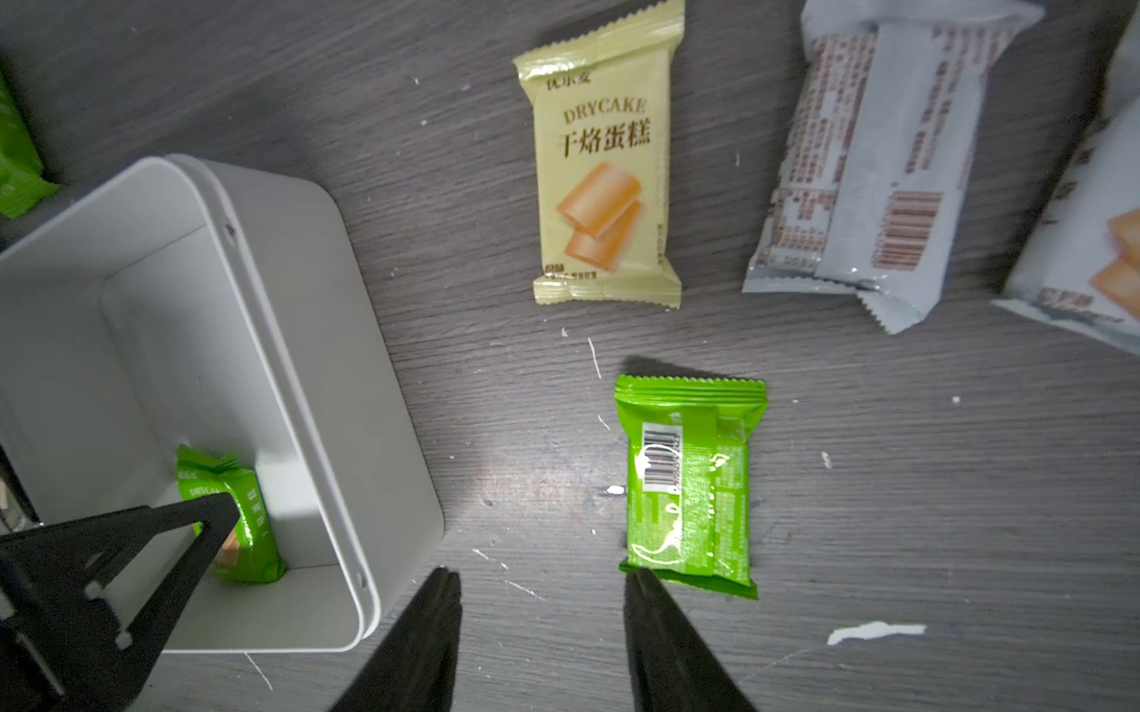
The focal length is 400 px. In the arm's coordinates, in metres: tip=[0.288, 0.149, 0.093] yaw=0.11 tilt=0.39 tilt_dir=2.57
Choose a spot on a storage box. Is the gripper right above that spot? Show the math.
Storage box: pixel (295, 345)
Spot straight below the gripper: (616, 440)
Offset right in the picture ≈ -0.101 m
Offset up in the picture ≈ 0.043 m
Picture right, in the arm's axes = (cos(yaw), sin(yaw)) = (cos(0.11), sin(0.11)) = (0.994, 0.110)
Picture up, in the arm's axes = (-sin(yaw), cos(yaw)) = (-0.110, 0.994)
Move = offset right * picture right + offset up * picture up = -0.101 * (0.994, 0.110) + 0.043 * (-0.110, 0.994) = (-0.105, 0.032) m
Target = tip + move = (0.288, 0.149) + (-0.105, 0.032) = (0.183, 0.181) m
Distance to move = sqrt((-0.105)^2 + 0.032^2) = 0.110 m
Lined up (within 0.02 m)? 0.110 >= 0.02, so no
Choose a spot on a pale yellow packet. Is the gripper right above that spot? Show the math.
Pale yellow packet: pixel (605, 167)
Spot straight below the gripper: (616, 440)
Offset right in the picture ≈ -0.004 m
Offset up in the picture ≈ 0.099 m
Picture right, in the arm's axes = (cos(yaw), sin(yaw)) = (cos(0.11), sin(0.11)) = (0.994, 0.110)
Picture up, in the arm's axes = (-sin(yaw), cos(yaw)) = (-0.110, 0.994)
Move = offset right * picture right + offset up * picture up = -0.004 * (0.994, 0.110) + 0.099 * (-0.110, 0.994) = (-0.015, 0.098) m
Target = tip + move = (0.288, 0.149) + (-0.015, 0.098) = (0.273, 0.247) m
Distance to move = sqrt((-0.015)^2 + 0.098^2) = 0.099 m
Lined up (within 0.02 m)? 0.099 >= 0.02, so no
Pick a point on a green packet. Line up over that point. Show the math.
Green packet: pixel (688, 488)
Spot straight below the gripper: (616, 440)
Offset right in the picture ≈ 0.030 m
Offset up in the picture ≈ -0.008 m
Picture right, in the arm's axes = (cos(yaw), sin(yaw)) = (cos(0.11), sin(0.11)) = (0.994, 0.110)
Picture up, in the arm's axes = (-sin(yaw), cos(yaw)) = (-0.110, 0.994)
Move = offset right * picture right + offset up * picture up = 0.030 * (0.994, 0.110) + (-0.008) * (-0.110, 0.994) = (0.031, -0.005) m
Target = tip + move = (0.288, 0.149) + (0.031, -0.005) = (0.319, 0.144) m
Distance to move = sqrt(0.031^2 + (-0.005)^2) = 0.031 m
Already lined up (within 0.02 m)? 0.031 >= 0.02, so no
